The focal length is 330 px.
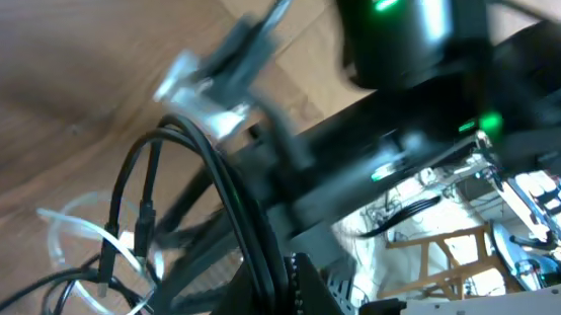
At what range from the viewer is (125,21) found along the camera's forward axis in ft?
1.797

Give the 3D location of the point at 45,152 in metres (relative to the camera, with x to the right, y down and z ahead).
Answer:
(-0.266, -0.006, 0.366)

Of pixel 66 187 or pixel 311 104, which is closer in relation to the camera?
pixel 66 187

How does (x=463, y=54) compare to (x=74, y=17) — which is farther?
(x=74, y=17)

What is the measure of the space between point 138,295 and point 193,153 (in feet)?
0.741

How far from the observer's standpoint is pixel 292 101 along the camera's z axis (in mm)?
805

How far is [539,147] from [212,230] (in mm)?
154

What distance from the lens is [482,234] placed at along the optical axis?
1.952 meters

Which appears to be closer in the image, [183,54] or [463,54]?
[463,54]

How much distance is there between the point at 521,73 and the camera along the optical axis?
6.27 inches

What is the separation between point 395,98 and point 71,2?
20.80 inches

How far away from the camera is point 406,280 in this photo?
7.507 ft

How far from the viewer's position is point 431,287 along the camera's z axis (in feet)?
6.842

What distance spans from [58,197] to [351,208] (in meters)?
0.332

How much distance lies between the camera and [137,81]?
50.6 centimetres

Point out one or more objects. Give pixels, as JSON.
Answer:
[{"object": "black cable", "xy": [217, 179]}, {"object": "white cable", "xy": [86, 223]}]

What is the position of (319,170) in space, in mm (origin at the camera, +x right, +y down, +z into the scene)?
(20, 7, 173)

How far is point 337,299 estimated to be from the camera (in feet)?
1.758
